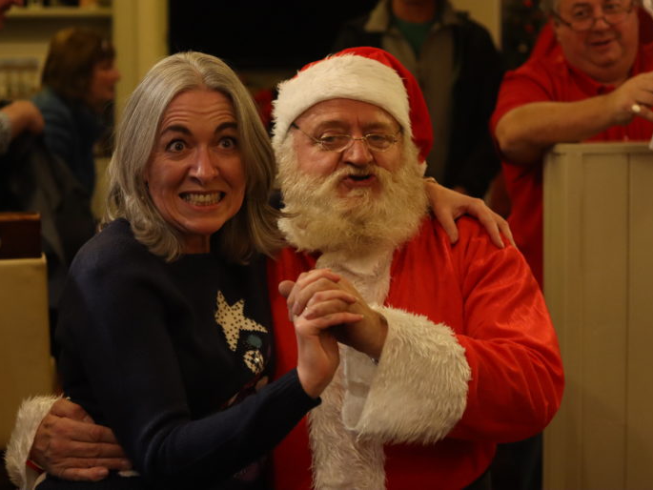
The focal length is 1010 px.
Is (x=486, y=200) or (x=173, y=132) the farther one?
(x=486, y=200)

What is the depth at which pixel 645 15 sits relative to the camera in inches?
118

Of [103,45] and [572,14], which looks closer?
[572,14]

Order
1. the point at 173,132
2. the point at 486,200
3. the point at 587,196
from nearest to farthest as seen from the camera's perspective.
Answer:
the point at 173,132 → the point at 587,196 → the point at 486,200

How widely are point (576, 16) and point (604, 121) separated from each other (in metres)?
0.40

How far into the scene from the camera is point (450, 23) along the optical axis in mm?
3564

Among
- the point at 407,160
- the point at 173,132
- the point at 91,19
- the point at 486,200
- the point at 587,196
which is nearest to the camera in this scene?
the point at 173,132

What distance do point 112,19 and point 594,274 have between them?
12.4 ft

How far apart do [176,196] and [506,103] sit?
1.33 meters

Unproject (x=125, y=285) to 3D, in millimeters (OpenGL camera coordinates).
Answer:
(-321, -65, -1608)

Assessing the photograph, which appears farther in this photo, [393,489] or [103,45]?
[103,45]

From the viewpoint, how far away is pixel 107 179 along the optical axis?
72.6 inches

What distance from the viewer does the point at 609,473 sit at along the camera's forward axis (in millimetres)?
2498

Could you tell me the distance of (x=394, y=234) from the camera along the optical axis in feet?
6.44

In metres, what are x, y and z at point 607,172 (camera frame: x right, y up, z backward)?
(0.69, 0.18, -2.46)

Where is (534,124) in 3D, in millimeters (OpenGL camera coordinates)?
(534, 310, -2598)

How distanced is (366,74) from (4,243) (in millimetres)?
837

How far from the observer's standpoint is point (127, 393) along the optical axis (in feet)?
5.16

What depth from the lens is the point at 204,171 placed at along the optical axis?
5.56 ft

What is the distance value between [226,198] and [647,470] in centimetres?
136

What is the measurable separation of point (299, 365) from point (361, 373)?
0.25 meters

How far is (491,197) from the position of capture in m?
3.27

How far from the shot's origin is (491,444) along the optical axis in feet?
6.45
